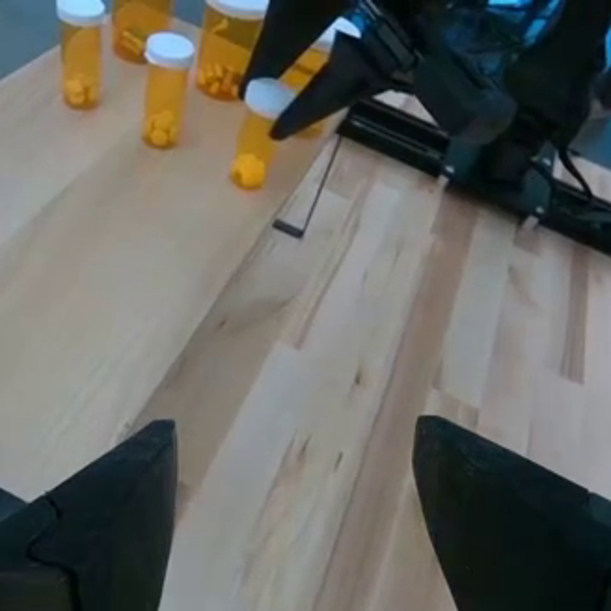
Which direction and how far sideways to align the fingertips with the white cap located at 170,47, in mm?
50 mm to the left
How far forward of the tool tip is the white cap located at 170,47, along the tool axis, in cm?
26.9 cm
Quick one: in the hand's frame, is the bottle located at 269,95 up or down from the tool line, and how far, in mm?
69 mm up
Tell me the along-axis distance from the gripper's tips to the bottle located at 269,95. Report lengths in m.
0.251 m
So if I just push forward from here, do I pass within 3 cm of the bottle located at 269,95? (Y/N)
N
